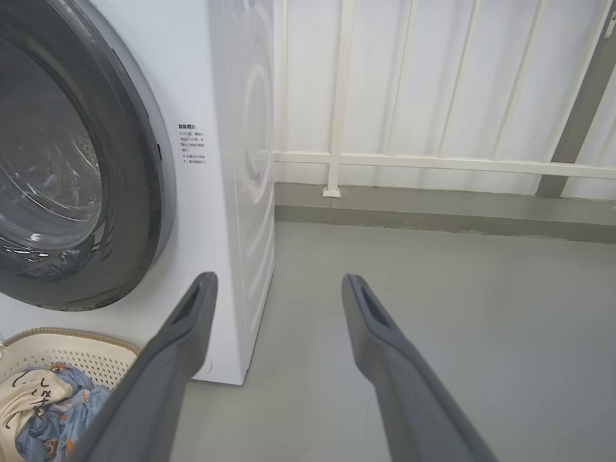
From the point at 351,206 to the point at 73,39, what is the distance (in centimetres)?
100.0

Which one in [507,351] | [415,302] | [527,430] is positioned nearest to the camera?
[527,430]

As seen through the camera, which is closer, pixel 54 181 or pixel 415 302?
pixel 54 181

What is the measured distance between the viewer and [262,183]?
58.9 centimetres

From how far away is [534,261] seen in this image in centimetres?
102.7

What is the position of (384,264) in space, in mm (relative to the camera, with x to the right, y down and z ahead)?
(225, 99, 985)

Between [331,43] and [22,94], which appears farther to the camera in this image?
[331,43]

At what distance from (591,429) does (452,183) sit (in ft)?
3.065

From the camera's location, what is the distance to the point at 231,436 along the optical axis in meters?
0.506

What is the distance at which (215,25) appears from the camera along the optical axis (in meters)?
0.308

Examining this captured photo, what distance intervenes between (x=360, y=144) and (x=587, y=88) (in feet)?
2.302

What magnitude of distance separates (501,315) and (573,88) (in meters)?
0.804

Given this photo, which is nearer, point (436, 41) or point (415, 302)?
point (415, 302)

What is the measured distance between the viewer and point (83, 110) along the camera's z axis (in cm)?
30.9

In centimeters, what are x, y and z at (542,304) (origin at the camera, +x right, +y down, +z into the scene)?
(58.1, 18.3, 84.8)

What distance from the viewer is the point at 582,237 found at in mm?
1155

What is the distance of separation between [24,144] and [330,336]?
660 mm

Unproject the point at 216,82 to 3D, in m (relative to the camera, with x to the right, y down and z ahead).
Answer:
(-0.097, -0.158, 0.327)

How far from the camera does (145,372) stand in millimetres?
61

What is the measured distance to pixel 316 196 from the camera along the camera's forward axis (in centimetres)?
123.8

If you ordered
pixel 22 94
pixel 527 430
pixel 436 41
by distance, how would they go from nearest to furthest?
pixel 22 94 < pixel 527 430 < pixel 436 41

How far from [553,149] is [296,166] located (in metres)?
0.888

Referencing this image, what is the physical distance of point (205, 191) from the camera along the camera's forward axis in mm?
380
